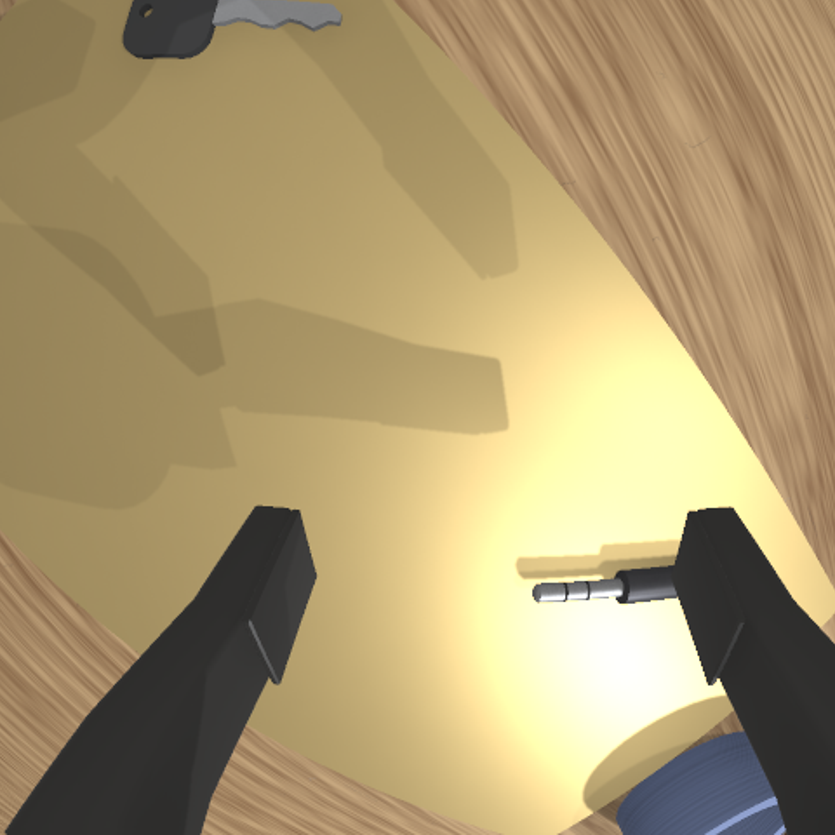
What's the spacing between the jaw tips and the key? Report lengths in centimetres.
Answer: Distance is 14.8cm.
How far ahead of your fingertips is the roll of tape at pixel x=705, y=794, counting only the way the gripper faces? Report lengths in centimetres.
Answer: 0.9cm in the pointing direction.
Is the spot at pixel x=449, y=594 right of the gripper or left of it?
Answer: left
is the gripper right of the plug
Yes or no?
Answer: No
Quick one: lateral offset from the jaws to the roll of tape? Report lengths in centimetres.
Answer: It's 10.0cm to the right.
